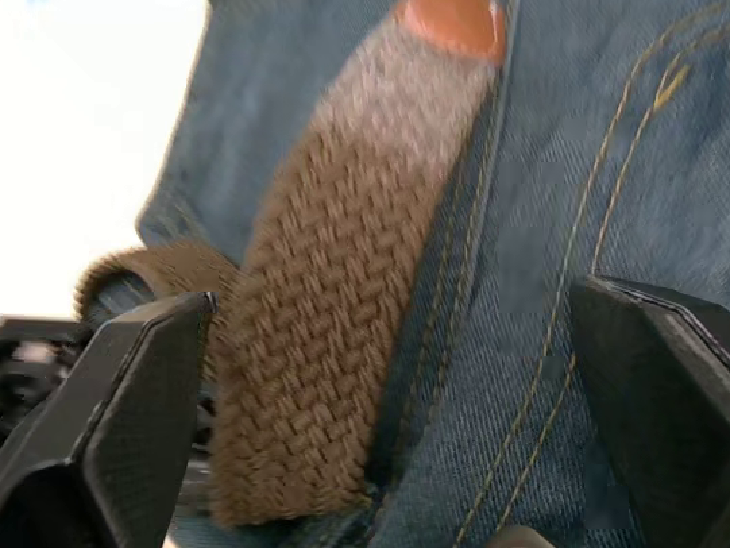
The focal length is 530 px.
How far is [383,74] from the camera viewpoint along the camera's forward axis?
123 millimetres

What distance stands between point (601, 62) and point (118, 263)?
134 mm

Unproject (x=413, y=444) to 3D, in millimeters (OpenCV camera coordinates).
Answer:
(11, 37, 114)

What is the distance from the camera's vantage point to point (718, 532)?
0.198ft

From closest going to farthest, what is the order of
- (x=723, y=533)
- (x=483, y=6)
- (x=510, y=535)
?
(x=723, y=533), (x=510, y=535), (x=483, y=6)

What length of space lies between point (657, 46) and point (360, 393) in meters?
0.10

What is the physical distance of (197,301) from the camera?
0.312 feet

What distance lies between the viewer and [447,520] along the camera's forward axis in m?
0.10

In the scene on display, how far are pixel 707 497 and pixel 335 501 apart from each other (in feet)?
0.23

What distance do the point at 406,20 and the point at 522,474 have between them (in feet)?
0.34

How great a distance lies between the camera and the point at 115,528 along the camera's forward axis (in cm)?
6.2

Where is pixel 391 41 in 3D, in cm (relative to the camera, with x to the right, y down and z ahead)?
(0.6, -5.5, 12.5)

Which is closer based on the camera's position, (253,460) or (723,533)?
(723,533)

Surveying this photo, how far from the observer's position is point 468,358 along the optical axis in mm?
111

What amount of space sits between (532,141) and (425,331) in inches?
1.96

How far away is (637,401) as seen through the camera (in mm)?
75

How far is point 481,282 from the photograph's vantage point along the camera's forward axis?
4.59 inches

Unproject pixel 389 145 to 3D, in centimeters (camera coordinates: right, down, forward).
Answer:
(0.5, -2.8, 11.7)

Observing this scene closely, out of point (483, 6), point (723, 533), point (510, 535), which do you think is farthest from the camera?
point (483, 6)

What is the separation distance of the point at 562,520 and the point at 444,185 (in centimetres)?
7.0

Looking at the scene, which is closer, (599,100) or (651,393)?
(651,393)

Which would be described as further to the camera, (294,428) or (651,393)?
(294,428)

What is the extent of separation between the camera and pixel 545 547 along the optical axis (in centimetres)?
8.4
